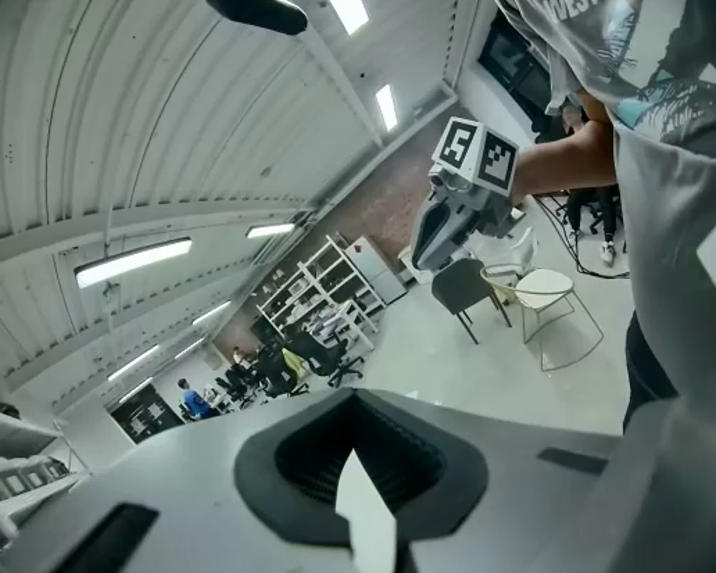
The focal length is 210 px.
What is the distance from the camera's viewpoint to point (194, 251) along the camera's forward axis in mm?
2663

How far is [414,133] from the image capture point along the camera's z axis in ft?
12.43

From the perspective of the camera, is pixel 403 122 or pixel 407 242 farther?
pixel 407 242

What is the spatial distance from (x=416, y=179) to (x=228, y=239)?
3876mm

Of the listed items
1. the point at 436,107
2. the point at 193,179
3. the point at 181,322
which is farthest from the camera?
the point at 181,322

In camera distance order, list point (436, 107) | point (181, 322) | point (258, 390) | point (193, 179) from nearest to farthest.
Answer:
point (193, 179), point (436, 107), point (181, 322), point (258, 390)

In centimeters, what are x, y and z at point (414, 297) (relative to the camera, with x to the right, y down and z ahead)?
(108.4, 21.3, 396.5)

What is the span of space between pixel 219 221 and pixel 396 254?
11.738ft

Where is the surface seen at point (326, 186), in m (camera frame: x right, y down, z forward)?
(-0.654, -2.130, 4.175)

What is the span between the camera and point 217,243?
9.809 feet

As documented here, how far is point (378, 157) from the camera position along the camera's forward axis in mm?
3817

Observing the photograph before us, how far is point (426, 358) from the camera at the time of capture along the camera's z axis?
2.12m

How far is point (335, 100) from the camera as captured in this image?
203.9 cm

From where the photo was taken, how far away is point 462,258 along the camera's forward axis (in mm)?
1385

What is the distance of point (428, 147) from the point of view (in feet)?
12.57

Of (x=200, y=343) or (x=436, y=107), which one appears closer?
(x=436, y=107)

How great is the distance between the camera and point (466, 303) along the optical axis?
157.0cm

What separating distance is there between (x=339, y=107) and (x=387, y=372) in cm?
339.1

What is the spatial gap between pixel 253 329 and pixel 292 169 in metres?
4.13

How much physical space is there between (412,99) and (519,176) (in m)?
4.00

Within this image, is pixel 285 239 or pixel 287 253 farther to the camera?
pixel 287 253

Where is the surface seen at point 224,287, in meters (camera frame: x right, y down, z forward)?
(-3.341, 0.028, 4.676)

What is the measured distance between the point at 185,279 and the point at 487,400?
14.550 feet
